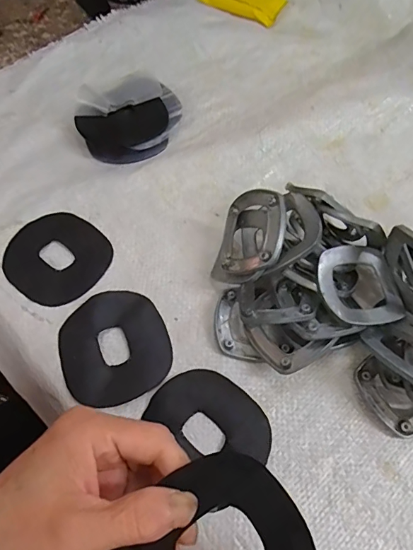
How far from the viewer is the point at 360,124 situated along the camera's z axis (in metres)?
0.399

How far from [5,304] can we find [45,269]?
4.0 centimetres

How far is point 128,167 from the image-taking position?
0.388 m

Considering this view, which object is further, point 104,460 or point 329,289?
point 329,289

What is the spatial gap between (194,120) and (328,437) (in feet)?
1.015

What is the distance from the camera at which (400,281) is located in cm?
29.6

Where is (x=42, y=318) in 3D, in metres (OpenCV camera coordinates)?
(-0.122, 0.032, 0.315)

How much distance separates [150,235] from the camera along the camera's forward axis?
0.353 m

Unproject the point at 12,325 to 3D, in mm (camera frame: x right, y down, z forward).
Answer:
(-144, 38, 313)

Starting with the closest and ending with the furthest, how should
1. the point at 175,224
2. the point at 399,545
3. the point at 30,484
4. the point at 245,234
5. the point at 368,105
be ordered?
the point at 30,484
the point at 399,545
the point at 245,234
the point at 175,224
the point at 368,105

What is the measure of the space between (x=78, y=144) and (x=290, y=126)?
0.200 meters

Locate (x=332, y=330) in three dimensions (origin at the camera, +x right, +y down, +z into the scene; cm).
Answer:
(8.2, 3.6, 27.5)

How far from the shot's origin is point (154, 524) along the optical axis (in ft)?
0.579

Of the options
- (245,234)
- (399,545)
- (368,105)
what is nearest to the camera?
(399,545)

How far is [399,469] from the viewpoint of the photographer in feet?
0.873

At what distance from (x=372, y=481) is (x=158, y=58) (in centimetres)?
44.4

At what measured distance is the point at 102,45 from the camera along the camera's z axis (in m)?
0.470

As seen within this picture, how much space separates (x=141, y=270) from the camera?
1.096ft

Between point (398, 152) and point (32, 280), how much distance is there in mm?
343

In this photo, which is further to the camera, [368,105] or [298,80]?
[298,80]

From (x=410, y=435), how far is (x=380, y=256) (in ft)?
0.396

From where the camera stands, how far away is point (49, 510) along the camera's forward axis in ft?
0.563

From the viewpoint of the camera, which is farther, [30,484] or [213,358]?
[213,358]
